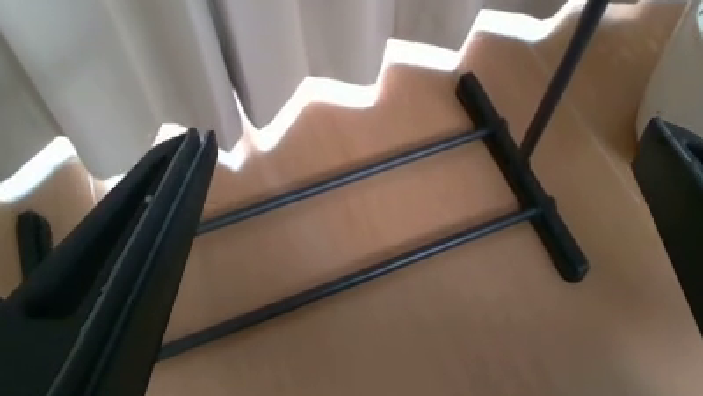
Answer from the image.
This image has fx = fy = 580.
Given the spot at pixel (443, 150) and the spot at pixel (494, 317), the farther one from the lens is the spot at pixel (443, 150).
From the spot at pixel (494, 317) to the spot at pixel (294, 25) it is 53.8 cm.
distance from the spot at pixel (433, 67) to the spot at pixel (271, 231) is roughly 44.1 cm
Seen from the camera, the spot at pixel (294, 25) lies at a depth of 87.9 cm.
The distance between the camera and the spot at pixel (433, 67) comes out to 108.7 cm.
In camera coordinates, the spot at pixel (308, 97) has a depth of 104.9 cm.
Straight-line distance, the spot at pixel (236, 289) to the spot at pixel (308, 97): 37.0 cm.
